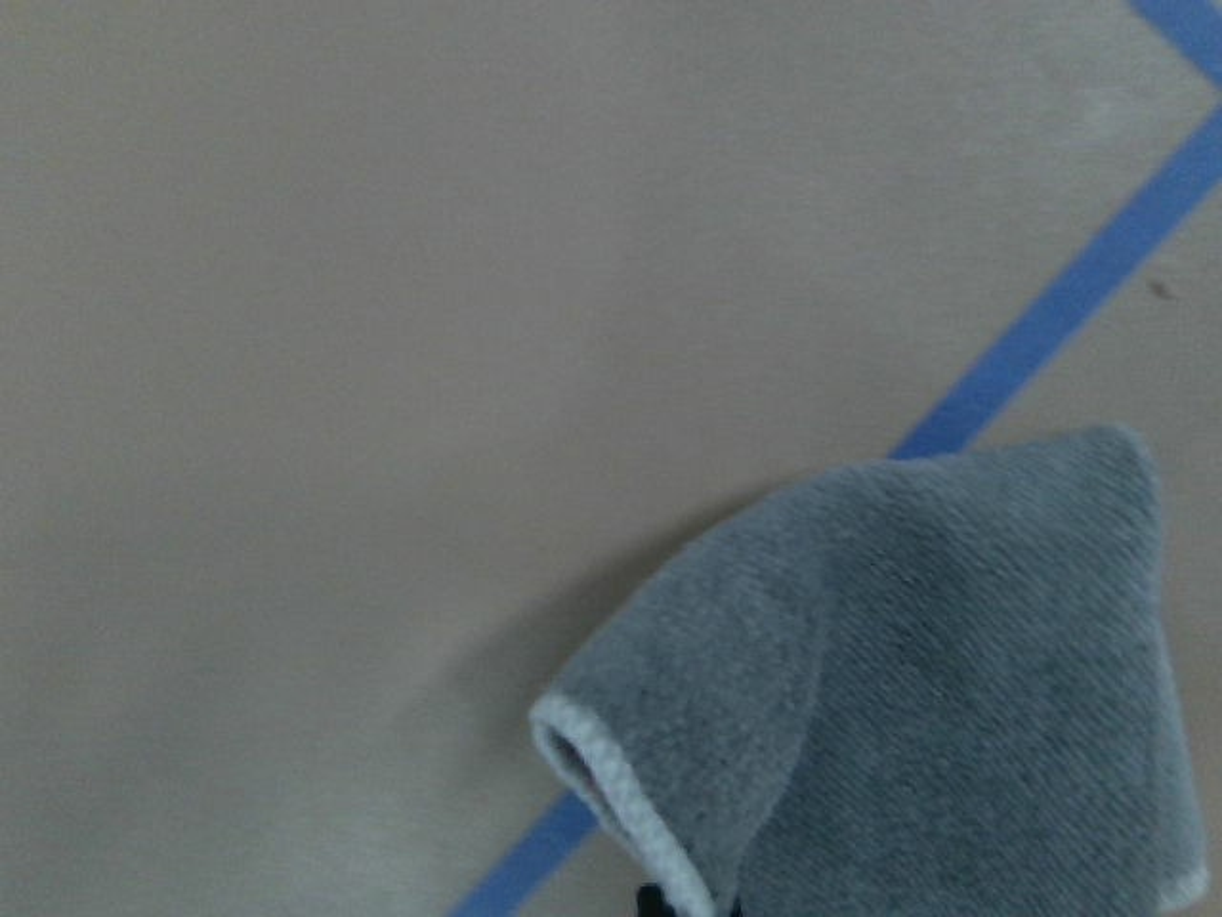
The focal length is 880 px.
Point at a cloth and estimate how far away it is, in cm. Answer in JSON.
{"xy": [917, 669], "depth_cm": 16.9}
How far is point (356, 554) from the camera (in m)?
0.185
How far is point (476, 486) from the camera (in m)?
0.181
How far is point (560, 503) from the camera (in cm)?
18.1
